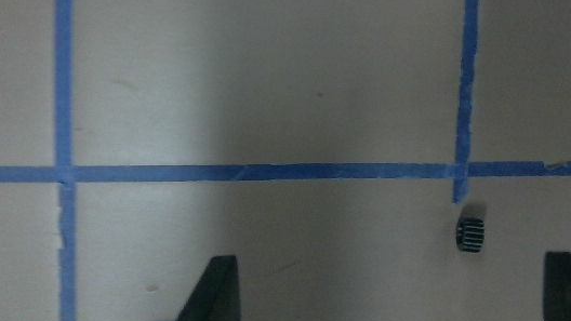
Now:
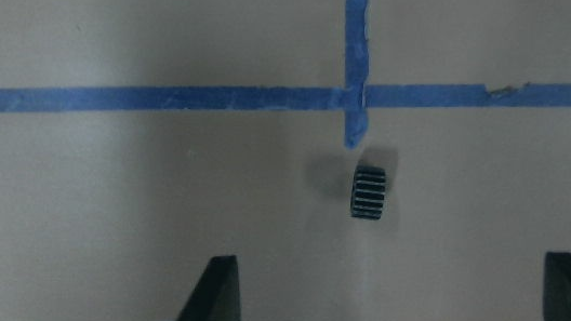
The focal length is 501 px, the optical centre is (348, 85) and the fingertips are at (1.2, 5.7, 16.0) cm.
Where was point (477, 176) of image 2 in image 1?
[537, 223]
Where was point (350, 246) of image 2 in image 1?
[455, 271]
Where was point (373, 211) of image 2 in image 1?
[476, 246]
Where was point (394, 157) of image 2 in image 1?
[484, 210]
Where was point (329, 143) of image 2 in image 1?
[442, 200]
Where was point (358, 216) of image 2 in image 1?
[462, 250]
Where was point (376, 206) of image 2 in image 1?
[478, 243]
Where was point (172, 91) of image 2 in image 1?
[343, 166]
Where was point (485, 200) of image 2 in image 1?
[542, 239]
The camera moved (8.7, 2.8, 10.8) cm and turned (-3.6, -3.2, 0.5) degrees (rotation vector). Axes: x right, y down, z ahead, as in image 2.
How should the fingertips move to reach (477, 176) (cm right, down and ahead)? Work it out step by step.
Same point in image 1: (537, 223)
Lens distortion: small
With the camera's turn undone = (537, 223) rotated by (3.6, 3.2, -0.5) degrees = (568, 191)
Parallax in x = 568 - 477 = 91 px
Pixels from centre = 568 - 348 = 220 px
Depth = (focal length · move right - pixels from centre · move ahead) / parallax = (501 · 8.7 - 220 · 10.8) / 91 = (4358.7 - 2376) / 91 = 1982.7 / 91 = 21.8 cm
Right of the camera = (x - centre x) · depth / focal length = (477 - 348) · 21.8 / 501 = 5.6 cm
Down from the camera = (y - centre y) · depth / focal length = (176 - 85) · 21.8 / 501 = 4.0 cm
From the fingertips = (right, down, depth) - fingertips = (5.6, 4.0, 21.8) - (1.2, 5.7, 16.0) = (4.4, -1.7, 5.8) cm
Between the fingers? no
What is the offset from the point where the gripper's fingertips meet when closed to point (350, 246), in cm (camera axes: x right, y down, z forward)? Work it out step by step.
Same point in image 1: (455, 271)
Lens distortion: small
With the camera's turn undone = (455, 271) rotated by (3.6, 3.2, -0.5) degrees = (484, 237)
Parallax in x = 484 - 350 = 134 px
Pixels from centre = 484 - 348 = 136 px
Depth = (focal length · move right - pixels from centre · move ahead) / parallax = (501 · 8.7 - 136 · 10.8) / 134 = (4358.7 - 1468.8) / 134 = 2889.9 / 134 = 21.6 cm
Right of the camera = (x - centre x) · depth / focal length = (350 - 348) · 21.6 / 501 = 0.1 cm
Down from the camera = (y - centre y) · depth / focal length = (246 - 85) · 21.6 / 501 = 6.9 cm
From the fingertips = (right, down, depth) - fingertips = (0.1, 6.9, 21.6) - (1.2, 5.7, 16.0) = (-1.1, 1.2, 5.6) cm
Between the fingers? no
